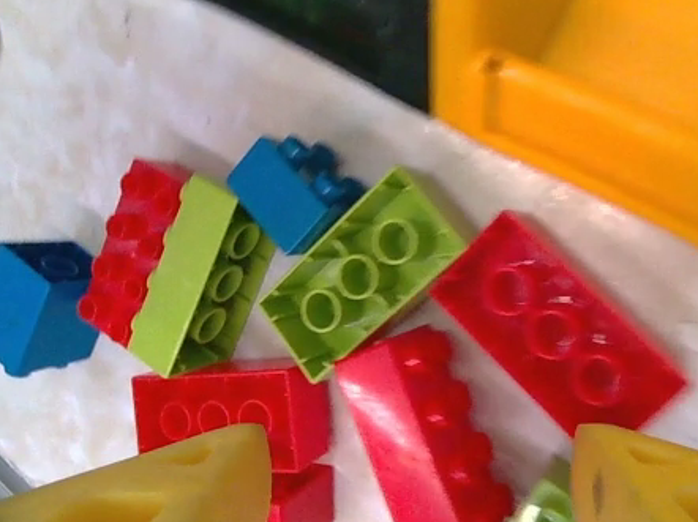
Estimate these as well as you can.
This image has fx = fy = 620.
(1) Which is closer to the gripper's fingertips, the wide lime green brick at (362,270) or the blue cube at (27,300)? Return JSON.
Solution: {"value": "wide lime green brick"}
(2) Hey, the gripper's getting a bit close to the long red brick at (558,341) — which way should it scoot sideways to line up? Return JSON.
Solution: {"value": "right"}
